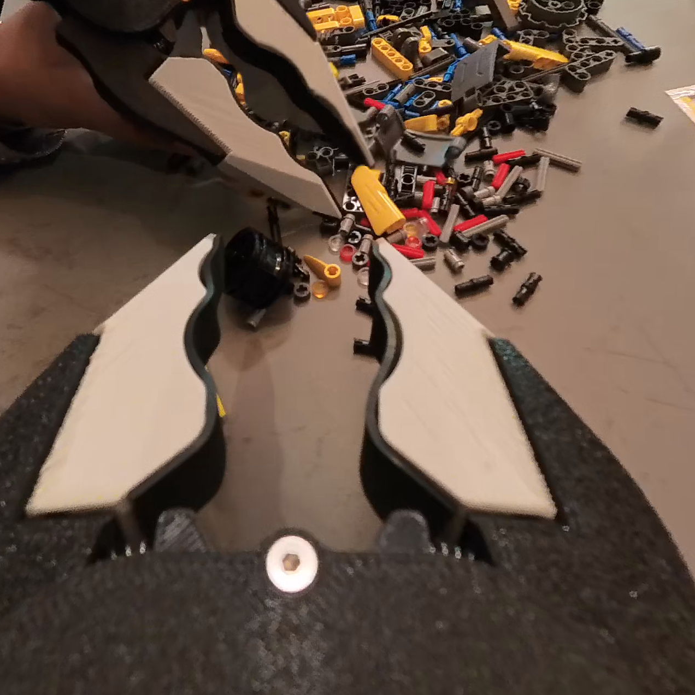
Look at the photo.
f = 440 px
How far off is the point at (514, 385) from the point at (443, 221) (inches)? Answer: 6in.
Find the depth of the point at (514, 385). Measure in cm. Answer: 9cm.
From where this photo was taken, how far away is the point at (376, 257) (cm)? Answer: 12cm.
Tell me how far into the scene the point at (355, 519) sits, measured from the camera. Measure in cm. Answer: 16cm.
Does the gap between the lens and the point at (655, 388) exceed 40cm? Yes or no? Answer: No.
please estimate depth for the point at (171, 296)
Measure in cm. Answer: 10cm.
